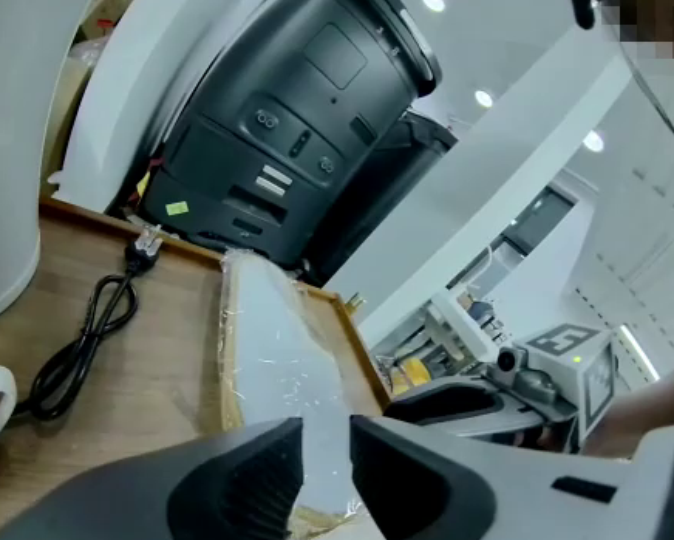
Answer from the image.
1. Is the pack at (279, 361) nearer the camera than the black appliance at (303, 123), or is it the reverse?
A) the black appliance
B) the pack
B
2. So how far away from us is the point at (314, 290) in this picture?
A) 36.7 cm
B) 75.7 cm
A
3. Which of the point at (232, 288) and the point at (500, 223) is at the greater distance from the camera?
A) the point at (500, 223)
B) the point at (232, 288)
A
4. Which one is deeper in the image, the point at (277, 222) or the point at (207, 266)?
A) the point at (277, 222)
B) the point at (207, 266)
A
5. Could you estimate how far the point at (379, 127) is from the camera?
A) 70.9 cm
B) 35.6 cm
A
6. Estimate depth: the point at (479, 167).
A) 6.4 cm
B) 29.1 cm
C) 13.6 cm
D) 62.1 cm
D
